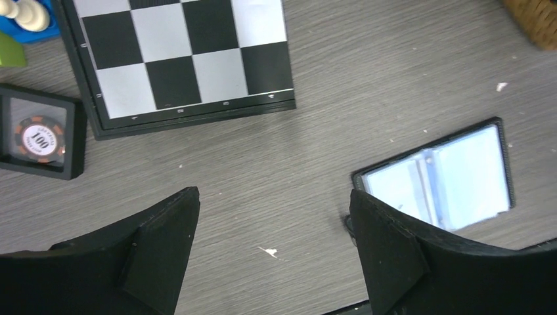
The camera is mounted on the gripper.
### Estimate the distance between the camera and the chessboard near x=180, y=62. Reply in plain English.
The camera is 21.0 centimetres from the chessboard near x=180, y=62.

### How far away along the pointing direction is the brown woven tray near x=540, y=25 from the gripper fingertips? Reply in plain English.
The brown woven tray near x=540, y=25 is 16.3 centimetres ahead.

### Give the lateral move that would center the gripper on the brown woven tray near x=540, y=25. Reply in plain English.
From here, 23.1 centimetres to the right.

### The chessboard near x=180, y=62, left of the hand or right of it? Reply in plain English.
Looks like left.

